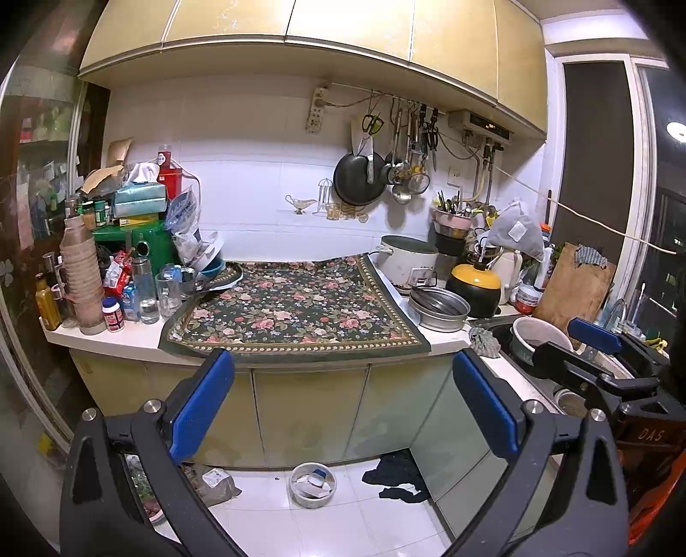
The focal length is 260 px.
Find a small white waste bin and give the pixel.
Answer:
[313, 484]

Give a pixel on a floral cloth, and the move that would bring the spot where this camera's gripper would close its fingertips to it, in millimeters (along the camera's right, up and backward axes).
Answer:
(296, 312), offset (-146, -78, -684)

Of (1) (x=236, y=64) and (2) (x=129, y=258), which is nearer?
(2) (x=129, y=258)

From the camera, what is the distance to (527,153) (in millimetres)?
991

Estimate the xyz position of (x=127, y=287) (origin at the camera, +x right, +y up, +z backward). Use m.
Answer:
(-0.613, -0.031, -0.564)

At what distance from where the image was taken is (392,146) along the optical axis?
0.982 m

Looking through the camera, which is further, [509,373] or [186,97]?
[186,97]

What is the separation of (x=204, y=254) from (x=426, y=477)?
1304mm

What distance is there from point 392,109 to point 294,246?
719 mm

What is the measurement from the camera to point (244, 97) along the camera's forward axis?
0.803 m

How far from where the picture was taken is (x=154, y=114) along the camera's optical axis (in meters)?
0.710

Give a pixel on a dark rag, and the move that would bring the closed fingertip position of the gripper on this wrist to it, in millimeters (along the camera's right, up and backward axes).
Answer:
[397, 476], offset (257, -910, -834)

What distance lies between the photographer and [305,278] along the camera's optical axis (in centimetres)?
107.5

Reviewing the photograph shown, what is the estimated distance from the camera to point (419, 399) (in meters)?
0.877

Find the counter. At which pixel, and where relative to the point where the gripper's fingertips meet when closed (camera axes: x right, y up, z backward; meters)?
[128,337], offset (-0.586, -0.132, -0.397)

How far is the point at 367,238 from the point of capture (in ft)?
3.861

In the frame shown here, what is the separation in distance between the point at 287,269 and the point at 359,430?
0.727 metres

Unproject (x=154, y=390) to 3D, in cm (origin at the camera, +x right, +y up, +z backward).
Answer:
(-56.8, -34.4, -58.6)

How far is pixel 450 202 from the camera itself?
3.400 feet

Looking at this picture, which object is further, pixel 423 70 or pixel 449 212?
pixel 449 212

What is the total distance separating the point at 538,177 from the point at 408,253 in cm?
81.8
